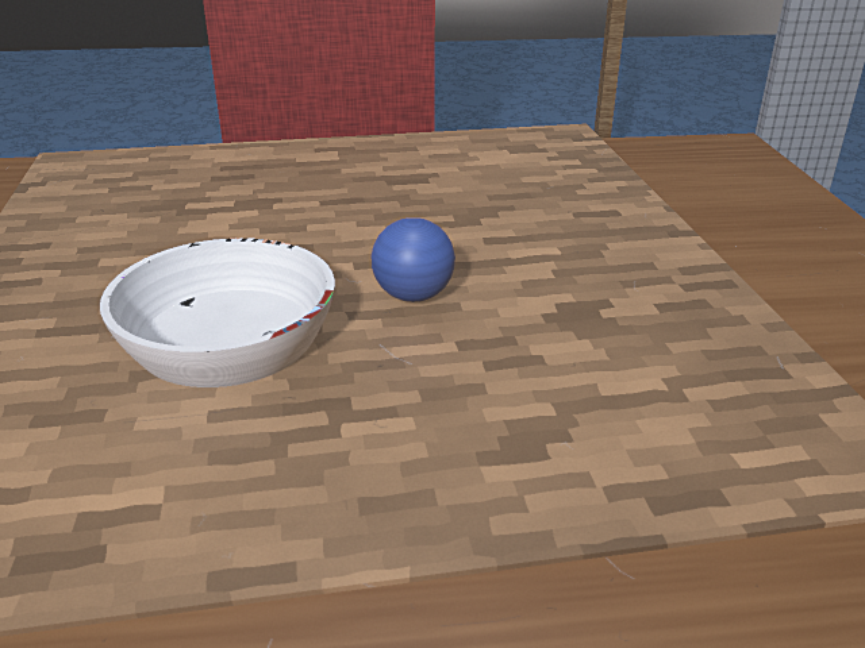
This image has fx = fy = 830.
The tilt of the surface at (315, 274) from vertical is 18 degrees.
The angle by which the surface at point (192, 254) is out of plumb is 16 degrees.
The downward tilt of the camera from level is 32 degrees.
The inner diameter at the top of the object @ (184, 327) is 92 mm.
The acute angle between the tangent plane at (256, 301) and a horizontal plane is 0 degrees.
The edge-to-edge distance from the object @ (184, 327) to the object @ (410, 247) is 22 mm.
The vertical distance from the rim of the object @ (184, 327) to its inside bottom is 22 mm.
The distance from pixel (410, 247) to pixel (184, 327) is 108 mm.
